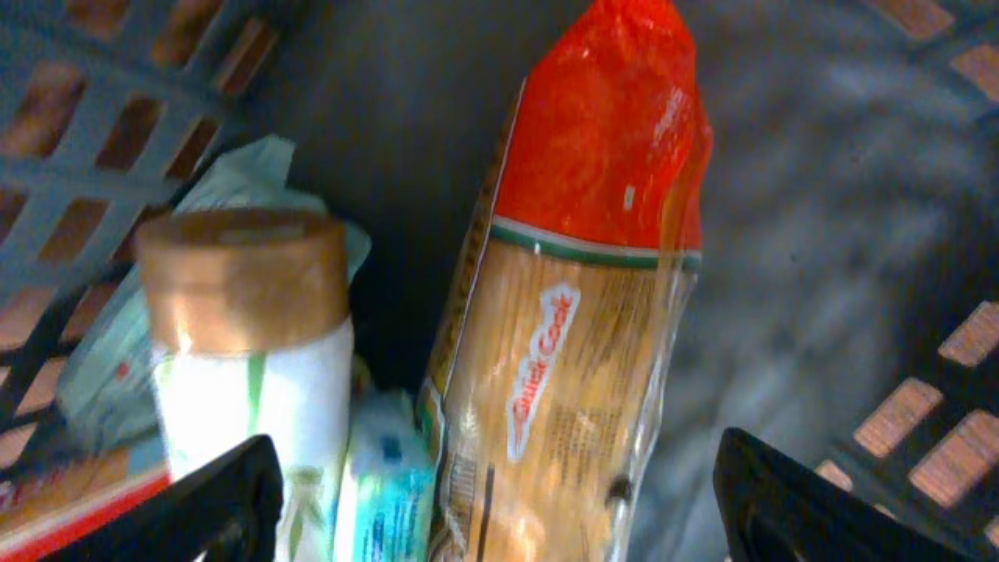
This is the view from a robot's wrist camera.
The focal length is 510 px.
Exchanging the pale green pouch with the barcode, does the barcode travel toward the image's left or right side? Answer: Left
If a crop mistakenly cut the pale green pouch out of the photo, which half was kept, right or left? Answer: Right
To shift the view from the barcode toward the brown cap at pixel (250, 344), should the camera pan right or left? Answer: Left
